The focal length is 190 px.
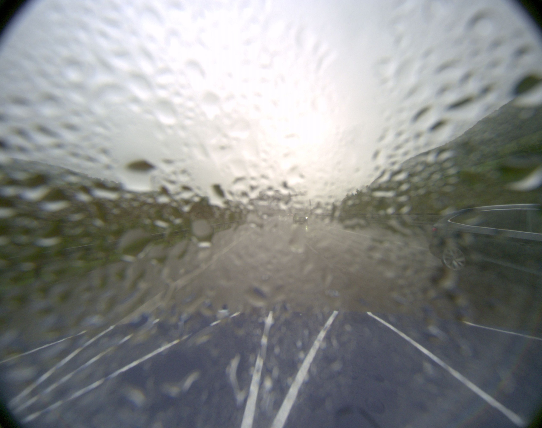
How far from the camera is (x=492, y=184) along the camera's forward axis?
34.7 m

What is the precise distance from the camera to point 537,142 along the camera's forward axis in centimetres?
3129

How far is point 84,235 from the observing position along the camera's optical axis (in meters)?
10.4

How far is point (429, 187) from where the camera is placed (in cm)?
5392

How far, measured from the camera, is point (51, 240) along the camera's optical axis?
8.79 m

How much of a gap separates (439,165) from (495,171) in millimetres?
16772

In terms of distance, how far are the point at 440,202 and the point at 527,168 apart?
41.5 feet

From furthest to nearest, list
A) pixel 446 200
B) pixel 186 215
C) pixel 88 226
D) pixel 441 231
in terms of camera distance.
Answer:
pixel 446 200 > pixel 186 215 > pixel 88 226 > pixel 441 231

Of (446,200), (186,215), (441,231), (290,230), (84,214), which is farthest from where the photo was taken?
(446,200)

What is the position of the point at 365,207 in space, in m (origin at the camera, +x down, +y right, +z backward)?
(-3.36, 37.43, -76.05)

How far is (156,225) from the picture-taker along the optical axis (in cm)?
1681

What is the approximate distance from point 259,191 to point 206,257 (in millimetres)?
61348

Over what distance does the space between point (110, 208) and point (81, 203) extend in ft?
5.95

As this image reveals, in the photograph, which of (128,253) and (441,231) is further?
(128,253)

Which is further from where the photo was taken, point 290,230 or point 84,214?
point 290,230

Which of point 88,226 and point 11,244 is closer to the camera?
point 11,244

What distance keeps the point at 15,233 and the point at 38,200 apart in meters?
4.87

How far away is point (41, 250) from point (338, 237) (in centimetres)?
1432

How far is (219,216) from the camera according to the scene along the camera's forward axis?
123ft

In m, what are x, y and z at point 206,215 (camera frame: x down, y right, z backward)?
(-0.05, -11.31, -32.82)

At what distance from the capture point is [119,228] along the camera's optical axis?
13.0 m

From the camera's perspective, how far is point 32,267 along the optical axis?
465 centimetres

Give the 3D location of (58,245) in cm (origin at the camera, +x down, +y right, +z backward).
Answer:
(136, -979, -873)
